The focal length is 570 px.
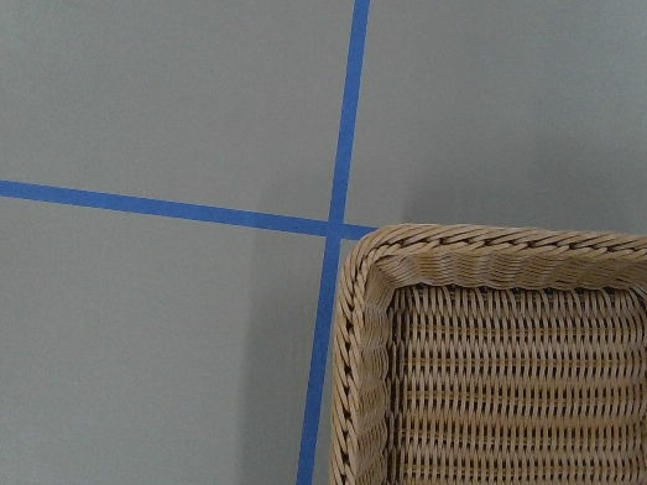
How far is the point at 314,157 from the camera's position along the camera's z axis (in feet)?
1.244

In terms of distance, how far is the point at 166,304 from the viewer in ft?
1.218

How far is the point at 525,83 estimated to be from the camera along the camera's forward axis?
387 mm

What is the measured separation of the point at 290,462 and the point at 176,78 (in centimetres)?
25.9

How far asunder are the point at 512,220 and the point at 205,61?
22.9 centimetres

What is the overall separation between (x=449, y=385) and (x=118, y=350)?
212mm

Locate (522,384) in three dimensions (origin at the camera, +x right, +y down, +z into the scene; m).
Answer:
(0.126, 0.090, 0.362)

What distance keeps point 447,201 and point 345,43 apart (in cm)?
12.5

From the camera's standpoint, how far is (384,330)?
1.175 ft

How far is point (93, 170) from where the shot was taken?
0.374 metres

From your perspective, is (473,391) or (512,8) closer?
(473,391)

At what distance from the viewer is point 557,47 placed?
0.389m

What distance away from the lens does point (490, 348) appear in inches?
14.25

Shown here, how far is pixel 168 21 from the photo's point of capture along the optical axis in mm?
379

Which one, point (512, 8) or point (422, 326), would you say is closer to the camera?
point (422, 326)

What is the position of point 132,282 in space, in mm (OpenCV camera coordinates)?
(-122, 26, 371)

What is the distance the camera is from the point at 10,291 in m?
0.368

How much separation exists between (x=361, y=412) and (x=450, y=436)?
74mm

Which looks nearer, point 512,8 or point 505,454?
point 505,454

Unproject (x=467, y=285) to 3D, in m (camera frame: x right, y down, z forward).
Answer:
(0.091, 0.027, 0.364)

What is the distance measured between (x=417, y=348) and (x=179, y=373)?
0.152 metres
